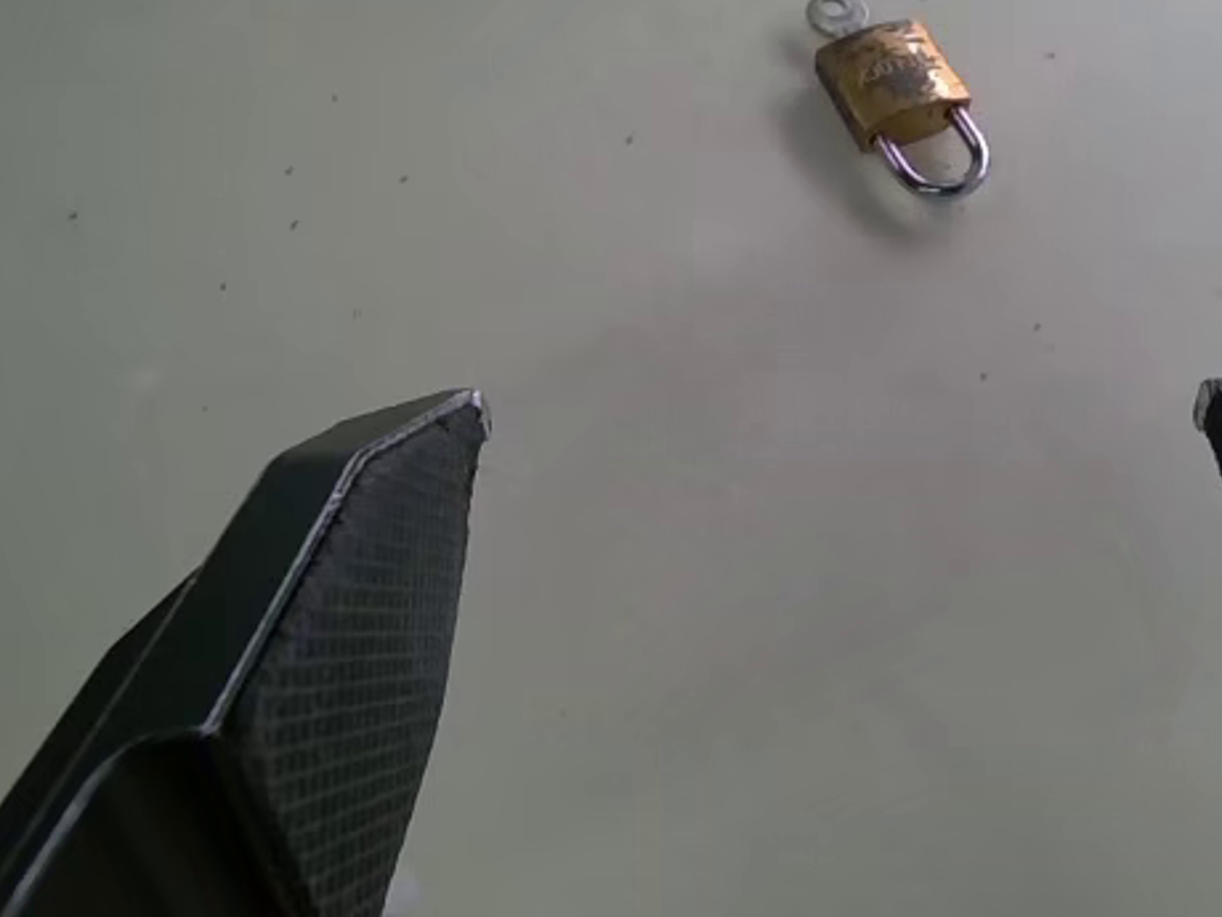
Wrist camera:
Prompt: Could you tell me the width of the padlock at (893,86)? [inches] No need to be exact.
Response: About 1 inch

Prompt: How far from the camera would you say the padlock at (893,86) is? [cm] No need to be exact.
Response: About 20 centimeters

